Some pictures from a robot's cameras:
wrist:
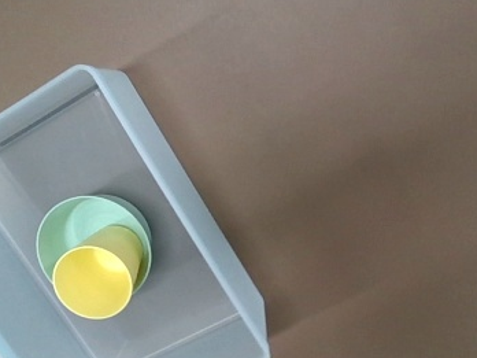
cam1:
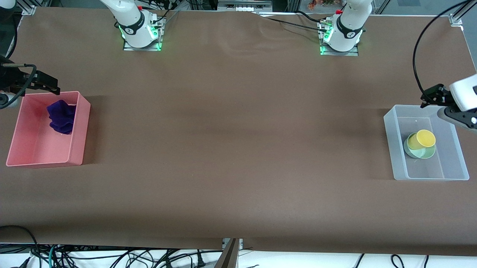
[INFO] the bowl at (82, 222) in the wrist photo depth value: 58.7 cm
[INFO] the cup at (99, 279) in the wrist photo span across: 9.5 cm
